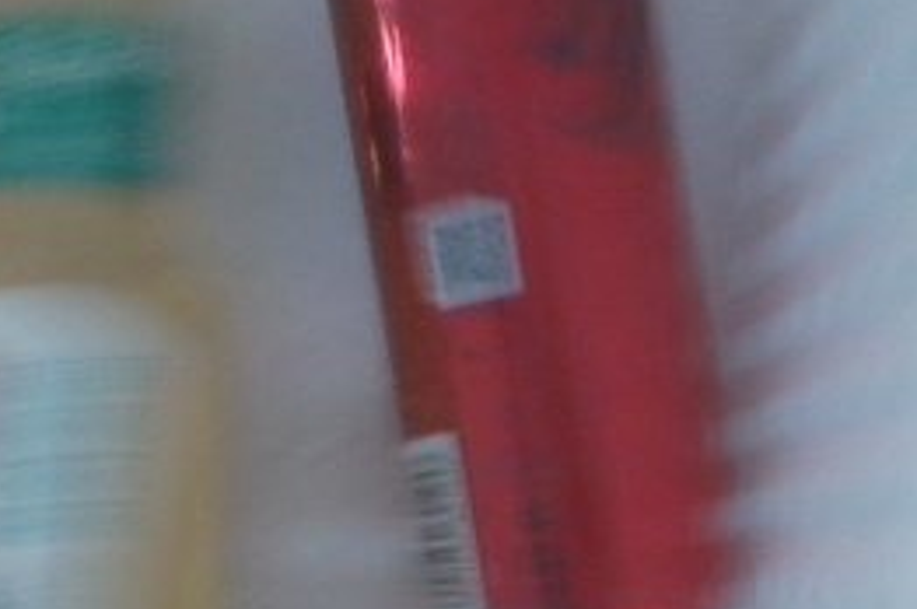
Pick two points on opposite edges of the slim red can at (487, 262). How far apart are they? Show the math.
Physical span ≈ 4.9 cm
Edges: (378, 280), (685, 230)
Span in pixels = √((685 - 378)² + (280 - 230)²) = 311 px
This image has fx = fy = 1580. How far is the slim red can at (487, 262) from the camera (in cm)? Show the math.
Distance from the camera = focal length · physical span / span in pixels = 1580 · 4.9 / 311 = 24.9 cm
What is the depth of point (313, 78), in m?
0.29
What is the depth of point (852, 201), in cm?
28.9
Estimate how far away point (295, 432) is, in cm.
29.0
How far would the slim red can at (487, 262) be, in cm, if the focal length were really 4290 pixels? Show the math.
Distance from the camera = focal length · physical span / span in pixels = 4290 · 4.9 / 311 = 67.6 cm
